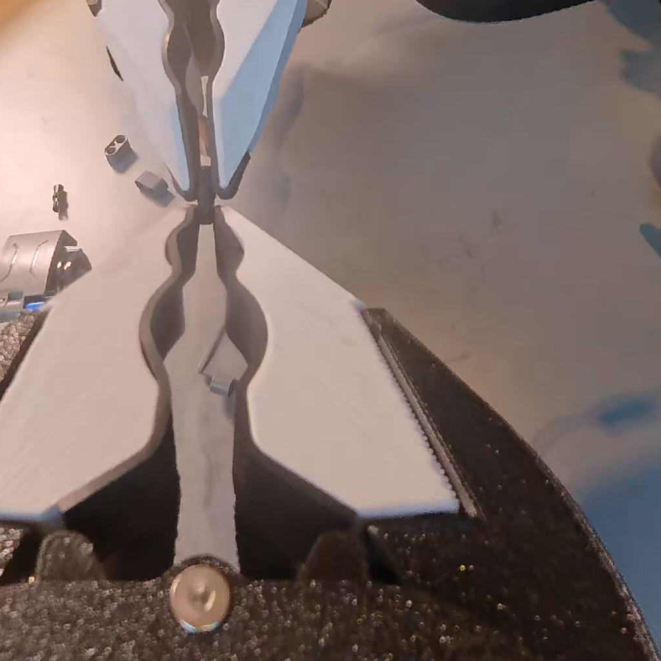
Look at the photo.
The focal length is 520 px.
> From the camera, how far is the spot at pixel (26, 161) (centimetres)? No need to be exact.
24 cm
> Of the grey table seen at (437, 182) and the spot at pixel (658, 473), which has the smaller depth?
the spot at pixel (658, 473)
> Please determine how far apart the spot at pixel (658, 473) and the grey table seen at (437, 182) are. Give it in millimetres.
134 mm
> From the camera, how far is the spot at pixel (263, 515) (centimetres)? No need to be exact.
8 cm
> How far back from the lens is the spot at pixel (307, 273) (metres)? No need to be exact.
0.11 m
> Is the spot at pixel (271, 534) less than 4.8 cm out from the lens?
no
